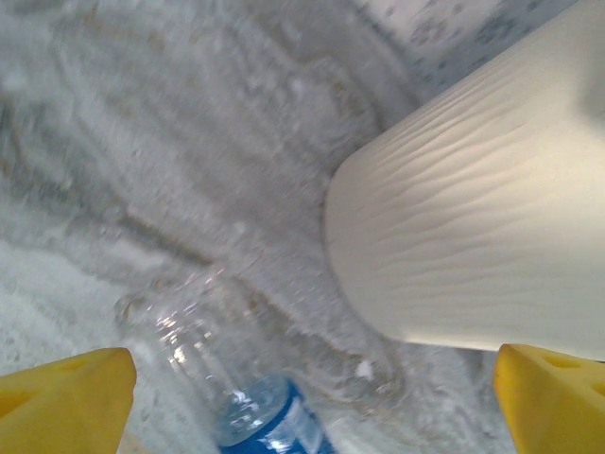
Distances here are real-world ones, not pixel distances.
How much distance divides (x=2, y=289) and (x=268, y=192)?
0.198 m

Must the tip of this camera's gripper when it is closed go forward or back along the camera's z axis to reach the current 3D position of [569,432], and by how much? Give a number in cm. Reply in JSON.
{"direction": "back", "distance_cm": 2.6}

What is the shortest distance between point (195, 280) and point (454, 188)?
18.9 centimetres

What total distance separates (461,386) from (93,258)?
1.334ft

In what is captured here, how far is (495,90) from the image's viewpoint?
7.13 inches

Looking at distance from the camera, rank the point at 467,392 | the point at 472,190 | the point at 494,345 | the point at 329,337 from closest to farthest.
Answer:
the point at 472,190 < the point at 494,345 < the point at 329,337 < the point at 467,392

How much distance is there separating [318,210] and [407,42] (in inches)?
13.05

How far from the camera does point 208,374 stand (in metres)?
0.265

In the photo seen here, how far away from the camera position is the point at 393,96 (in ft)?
1.589

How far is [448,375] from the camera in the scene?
0.420 m

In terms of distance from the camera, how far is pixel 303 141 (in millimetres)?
372

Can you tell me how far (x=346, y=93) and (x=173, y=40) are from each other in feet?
0.648

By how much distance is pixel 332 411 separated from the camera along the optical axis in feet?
1.044

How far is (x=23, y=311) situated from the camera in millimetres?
212

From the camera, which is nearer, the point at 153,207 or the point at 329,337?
the point at 153,207

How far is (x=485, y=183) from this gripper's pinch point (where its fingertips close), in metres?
0.133

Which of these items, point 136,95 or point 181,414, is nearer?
point 181,414

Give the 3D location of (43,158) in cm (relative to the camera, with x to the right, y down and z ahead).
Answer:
(-17.0, -4.4, 23.6)

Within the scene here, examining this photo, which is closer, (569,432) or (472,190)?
(569,432)

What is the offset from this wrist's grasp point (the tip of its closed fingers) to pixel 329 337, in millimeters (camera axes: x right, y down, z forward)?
(19, 64, 242)

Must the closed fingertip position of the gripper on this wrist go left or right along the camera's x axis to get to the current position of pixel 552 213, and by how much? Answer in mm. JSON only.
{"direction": "right", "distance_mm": 102}

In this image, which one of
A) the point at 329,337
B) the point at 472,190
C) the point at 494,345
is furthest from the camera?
the point at 329,337

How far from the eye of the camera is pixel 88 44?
0.881 ft

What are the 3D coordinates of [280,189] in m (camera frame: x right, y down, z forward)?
(-0.025, -0.035, 0.341)

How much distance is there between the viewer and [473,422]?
0.427m

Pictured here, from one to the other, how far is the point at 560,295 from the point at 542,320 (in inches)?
0.74

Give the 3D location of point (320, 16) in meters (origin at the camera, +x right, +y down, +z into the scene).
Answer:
(0.016, -0.249, 0.434)
